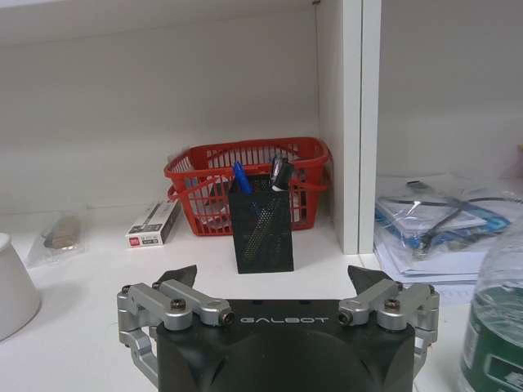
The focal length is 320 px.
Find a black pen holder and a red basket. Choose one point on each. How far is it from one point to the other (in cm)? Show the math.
Black pen holder: at (260, 214), depth ≈ 37.3 cm
Red basket: at (200, 173), depth ≈ 44.8 cm
Difference across the image ≈ 9.8 cm
Depth difference = 44.8 - 37.3 = 7.5 cm
Total distance = √(difference across the image² + depth difference²) = √(9.8² + 7.5²) = 12.3 cm
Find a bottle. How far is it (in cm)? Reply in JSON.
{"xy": [493, 349], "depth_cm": 19.0}
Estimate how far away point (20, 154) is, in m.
0.647
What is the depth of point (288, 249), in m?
0.389
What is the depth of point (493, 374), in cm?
19.2
